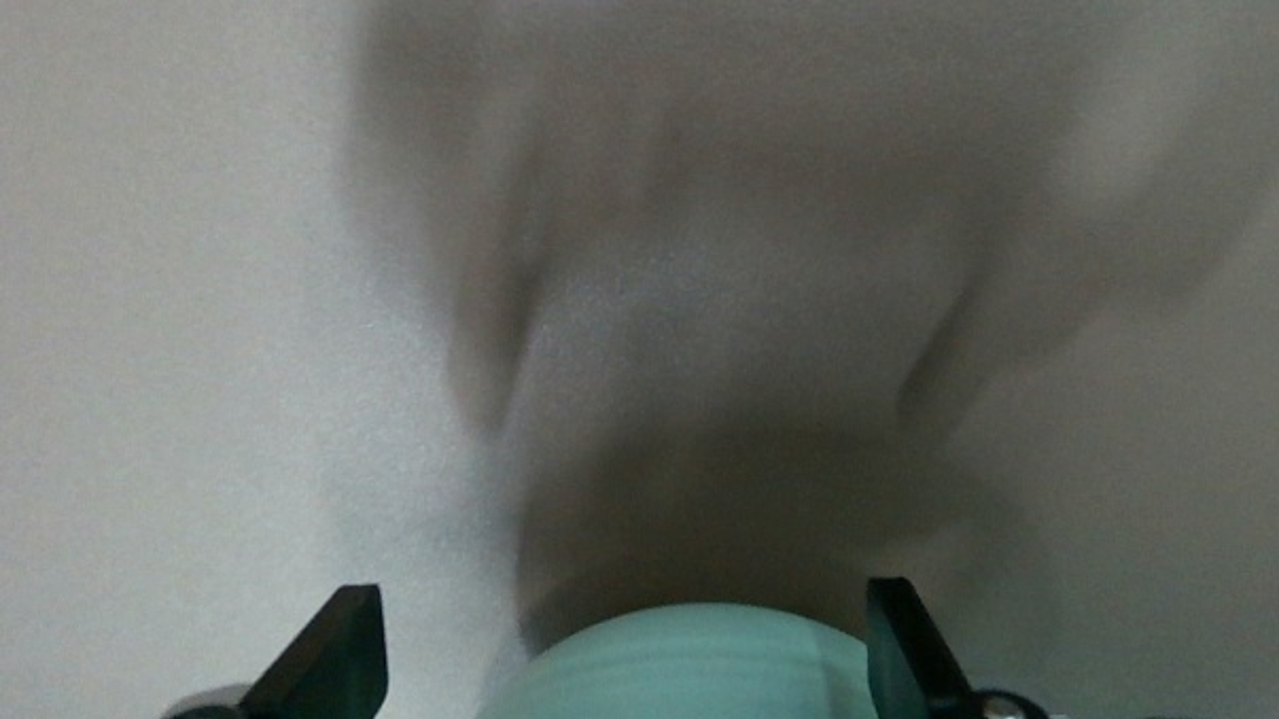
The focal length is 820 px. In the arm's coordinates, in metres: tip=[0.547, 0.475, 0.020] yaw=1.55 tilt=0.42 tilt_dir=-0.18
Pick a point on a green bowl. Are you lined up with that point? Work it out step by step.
Green bowl: at (679, 703)
Spot straight below the gripper: (629, 590)
Error right in the picture ≈ 0.011 m
Error up in the picture ≈ -0.004 m
Picture right, in the arm's axes = (cos(yaw), sin(yaw)) = (cos(1.55), sin(1.55)) = (0.021, 1.000)
Picture up, in the arm's axes = (-sin(yaw), cos(yaw)) = (-1.000, 0.021)
Move = error right * picture right + error up * picture up = 0.011 * (0.021, 1.000) + (-0.004) * (-1.000, 0.021) = (0.004, 0.011) m
New position = tip + move = (0.547, 0.475) + (0.004, 0.011) = (0.551, 0.486) m
Length of the move = sqrt(0.004^2 + 0.011^2) = 0.012 m
Lined up (within 0.02 m)? 0.012 < 0.02, so yes
